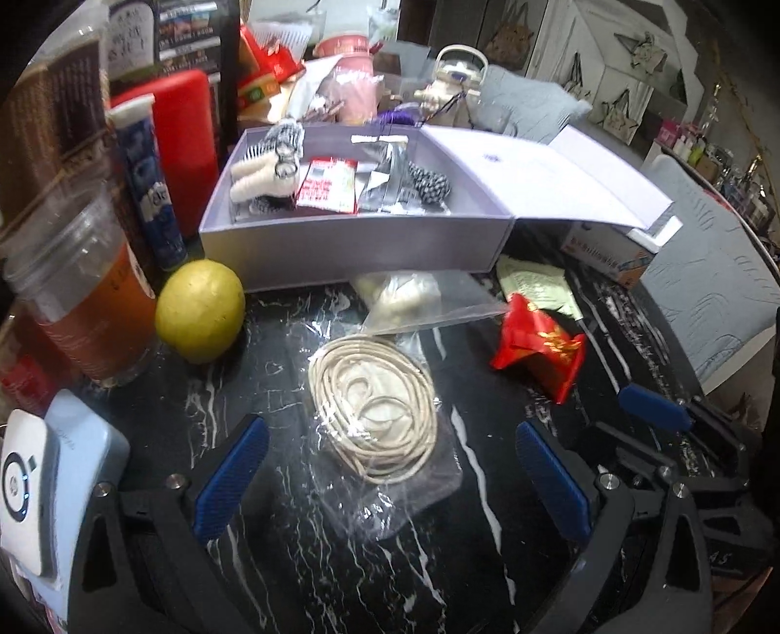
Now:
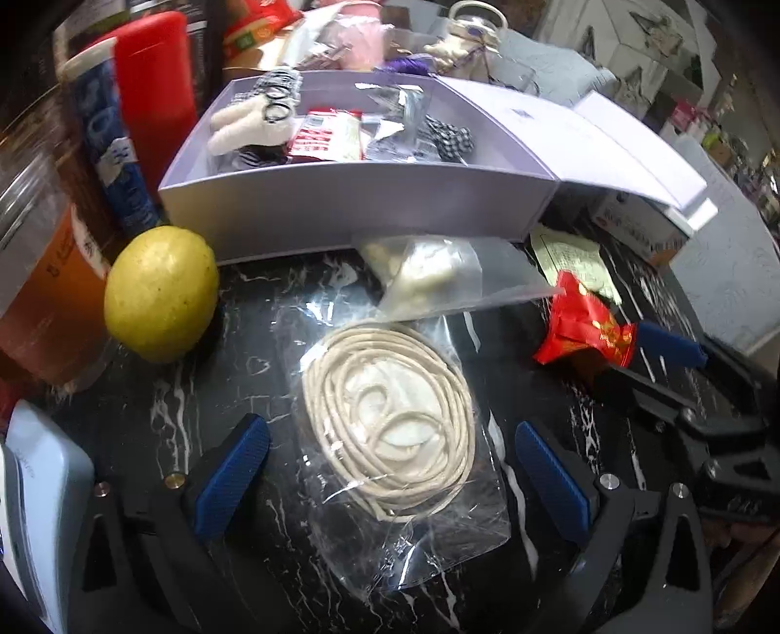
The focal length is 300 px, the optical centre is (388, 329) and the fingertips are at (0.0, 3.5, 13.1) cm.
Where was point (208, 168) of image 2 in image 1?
[230, 212]
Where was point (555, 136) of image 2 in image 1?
[523, 175]
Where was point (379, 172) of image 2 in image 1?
[367, 223]
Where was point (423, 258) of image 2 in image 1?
[396, 288]
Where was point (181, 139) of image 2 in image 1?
[209, 188]
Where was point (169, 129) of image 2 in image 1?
[196, 175]
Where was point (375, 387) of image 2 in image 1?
[359, 379]
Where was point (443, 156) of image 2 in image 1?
[424, 201]
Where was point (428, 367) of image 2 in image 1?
[401, 368]
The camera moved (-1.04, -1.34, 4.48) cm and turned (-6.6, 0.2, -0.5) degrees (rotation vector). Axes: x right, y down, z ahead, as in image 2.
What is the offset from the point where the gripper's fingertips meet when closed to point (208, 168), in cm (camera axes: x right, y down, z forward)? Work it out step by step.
Match in image 1: (230, 212)
Lens distortion: too large to triangulate
Estimated depth ~ 15.9 cm
Right of the camera ~ -12.6 cm
Down from the camera ~ -11.2 cm
Offset = (right, down, depth) - fingertips = (-12.6, -11.2, 15.9) - (0.0, 3.5, 13.1) = (-12.6, -14.7, 2.8) cm
Between the fingers? no
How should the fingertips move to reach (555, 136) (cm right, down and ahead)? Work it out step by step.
Match in image 1: (523, 175)
Lens distortion: too large to triangulate
Estimated depth ~ 18.6 cm
Right of the camera ~ 14.2 cm
Down from the camera ~ -16.5 cm
Offset = (right, down, depth) - fingertips = (14.2, -16.5, 18.6) - (0.0, 3.5, 13.1) = (14.2, -20.0, 5.5) cm
Between the fingers? no
